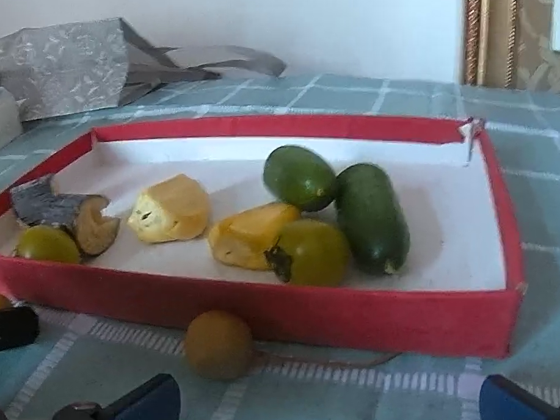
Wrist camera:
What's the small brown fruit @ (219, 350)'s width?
Somewhere near 26mm.
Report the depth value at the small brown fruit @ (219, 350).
It's roughly 160mm from the lens.
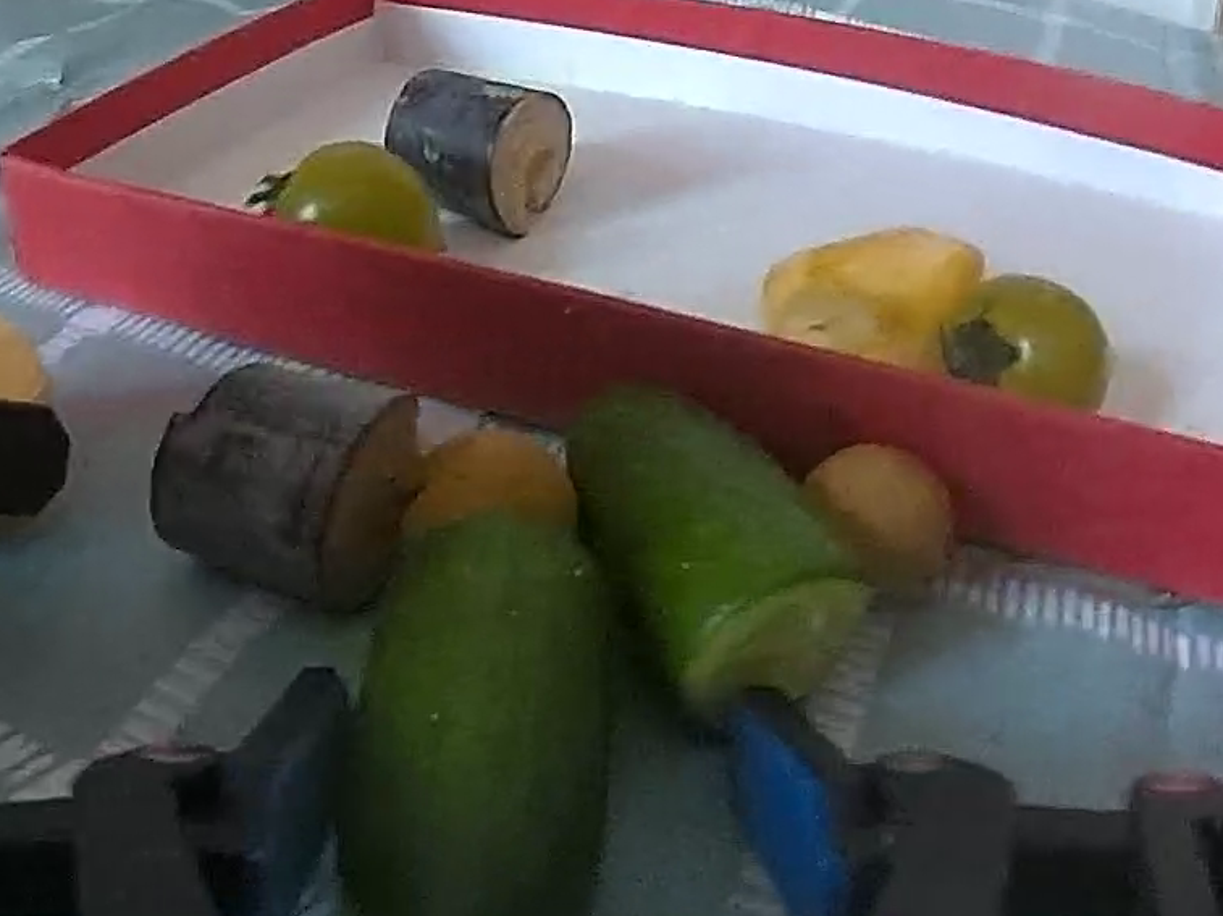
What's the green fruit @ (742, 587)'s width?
Somewhere near 29mm.
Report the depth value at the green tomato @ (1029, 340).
It's roughly 214mm from the lens.
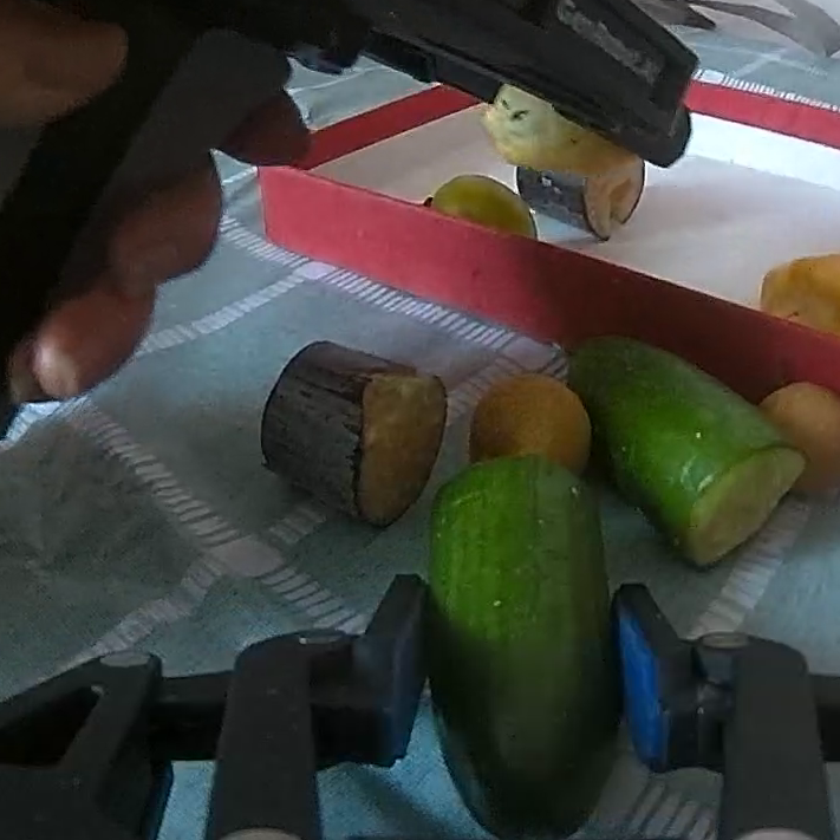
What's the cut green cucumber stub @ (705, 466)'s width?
Somewhere near 32mm.
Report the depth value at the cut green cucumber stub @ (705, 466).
It's roughly 170mm from the lens.
